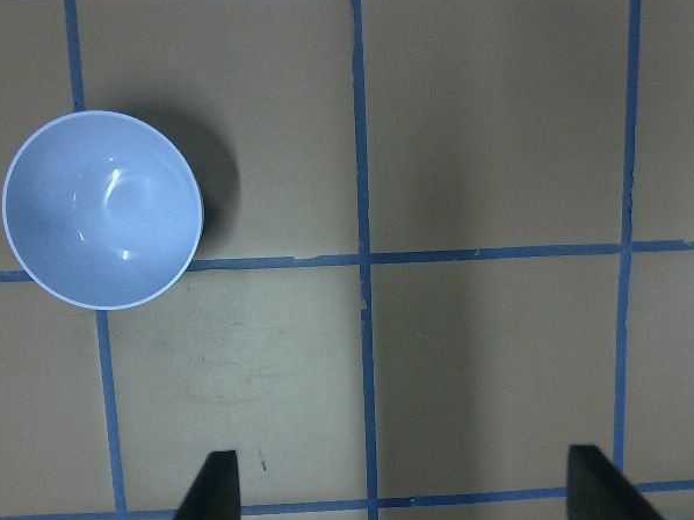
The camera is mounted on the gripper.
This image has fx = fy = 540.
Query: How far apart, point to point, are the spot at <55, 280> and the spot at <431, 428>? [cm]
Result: approximately 35.3 cm
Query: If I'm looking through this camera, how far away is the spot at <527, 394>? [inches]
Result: approximately 20.1 in
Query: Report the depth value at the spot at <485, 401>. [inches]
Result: approximately 20.1 in
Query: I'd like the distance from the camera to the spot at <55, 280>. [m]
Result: approximately 0.427 m
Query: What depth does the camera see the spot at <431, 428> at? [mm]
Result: approximately 512 mm
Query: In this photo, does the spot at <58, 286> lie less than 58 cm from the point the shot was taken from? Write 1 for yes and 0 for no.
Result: 1
